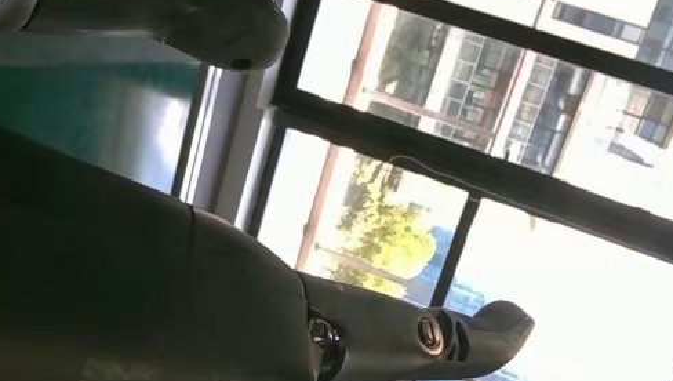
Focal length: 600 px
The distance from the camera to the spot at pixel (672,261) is 206 centimeters.
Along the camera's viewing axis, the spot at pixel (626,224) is 211 centimeters out.
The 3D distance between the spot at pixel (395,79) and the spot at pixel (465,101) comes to 29 centimeters.
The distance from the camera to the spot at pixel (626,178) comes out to 210 centimeters.
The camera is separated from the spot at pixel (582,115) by 212 centimeters.
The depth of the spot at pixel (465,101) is 223 centimeters.
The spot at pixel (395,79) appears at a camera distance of 230 centimeters.
